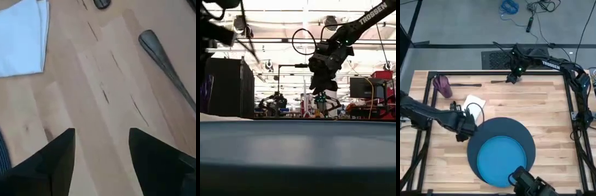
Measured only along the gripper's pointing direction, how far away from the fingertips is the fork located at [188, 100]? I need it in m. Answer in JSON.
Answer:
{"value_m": 0.082}
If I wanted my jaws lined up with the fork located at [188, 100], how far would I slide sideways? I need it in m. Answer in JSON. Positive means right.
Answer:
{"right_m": 0.096}
